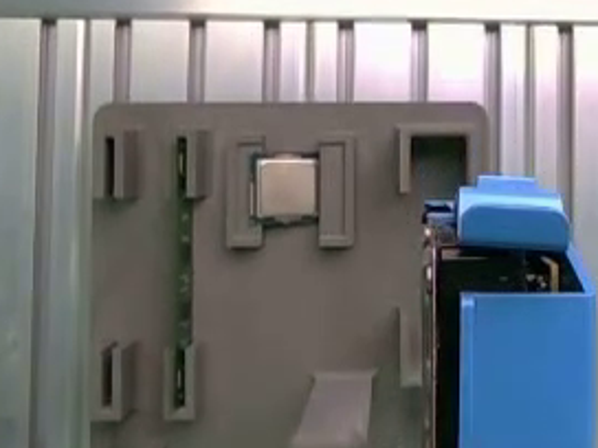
* **shallower of point (506, 409) and point (18, 86):** point (506, 409)
* **shallower of point (350, 435) and the grey holder at pixel (289, 341):** point (350, 435)
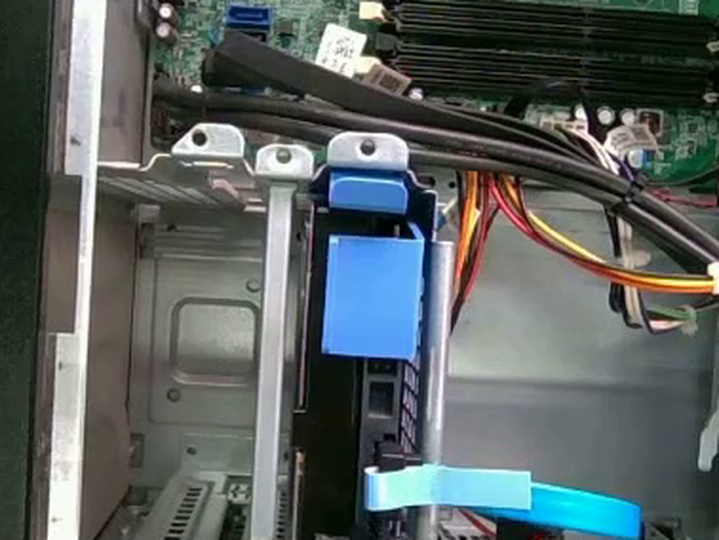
* **shallower of point (565, 335) and the disk at pixel (373, 291):** the disk at pixel (373, 291)
* **shallower of point (573, 305) and point (151, 170):** point (151, 170)
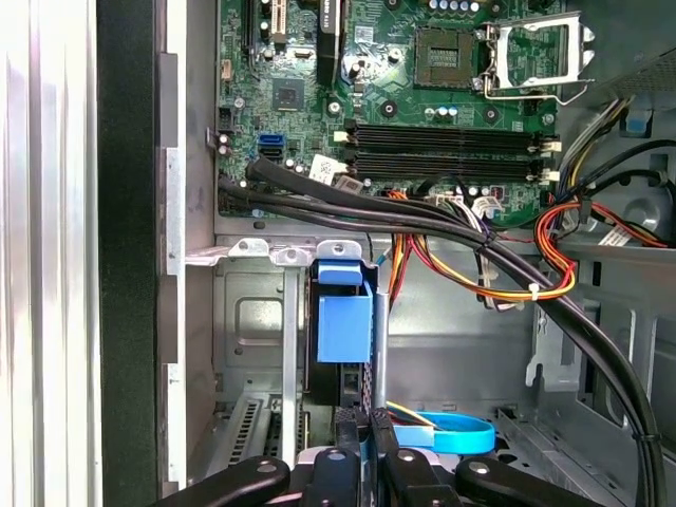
* **shallower of point (329, 405) and point (256, 194):** point (329, 405)
* **shallower of point (141, 81) and the disk at pixel (340, 374):** point (141, 81)
